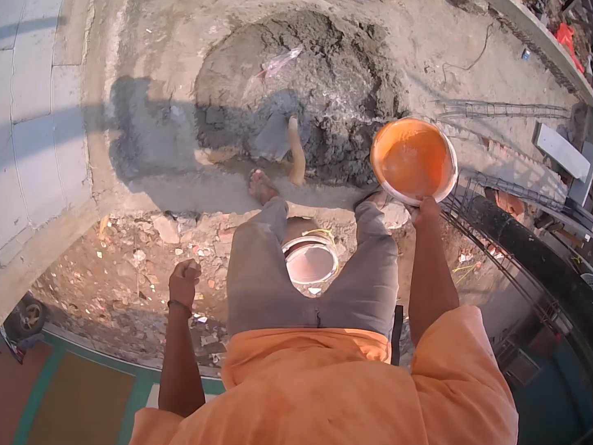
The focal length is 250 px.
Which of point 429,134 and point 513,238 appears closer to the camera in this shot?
point 429,134

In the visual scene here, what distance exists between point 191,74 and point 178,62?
0.09 m

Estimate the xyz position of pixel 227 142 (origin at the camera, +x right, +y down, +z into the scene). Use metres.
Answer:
(-0.336, -0.398, 1.164)

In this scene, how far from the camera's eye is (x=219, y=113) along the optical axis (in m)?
1.08

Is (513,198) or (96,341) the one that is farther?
(96,341)

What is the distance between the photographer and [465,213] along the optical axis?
1.15 m

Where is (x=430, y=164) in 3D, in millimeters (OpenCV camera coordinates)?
(424, -184, 696)

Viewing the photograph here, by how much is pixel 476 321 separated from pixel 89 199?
1303 millimetres

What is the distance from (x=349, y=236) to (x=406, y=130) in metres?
0.82

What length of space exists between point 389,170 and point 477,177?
746 millimetres

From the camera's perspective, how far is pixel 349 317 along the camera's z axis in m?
0.50

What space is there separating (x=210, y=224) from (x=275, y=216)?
58.4cm

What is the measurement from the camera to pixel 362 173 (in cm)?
112.3

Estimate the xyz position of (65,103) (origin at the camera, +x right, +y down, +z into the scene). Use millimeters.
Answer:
(-839, -449, 544)

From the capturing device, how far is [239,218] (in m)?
1.27

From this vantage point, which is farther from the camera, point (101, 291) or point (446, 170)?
point (101, 291)

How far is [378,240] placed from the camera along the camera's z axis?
2.320 ft

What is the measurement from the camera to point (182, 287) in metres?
0.49

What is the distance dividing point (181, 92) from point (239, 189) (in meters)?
0.53

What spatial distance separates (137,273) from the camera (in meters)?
1.46

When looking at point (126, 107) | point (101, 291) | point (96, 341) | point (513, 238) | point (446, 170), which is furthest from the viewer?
point (96, 341)

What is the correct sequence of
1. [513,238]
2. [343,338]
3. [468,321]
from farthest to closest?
[513,238]
[343,338]
[468,321]

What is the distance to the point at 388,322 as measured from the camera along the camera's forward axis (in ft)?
1.70
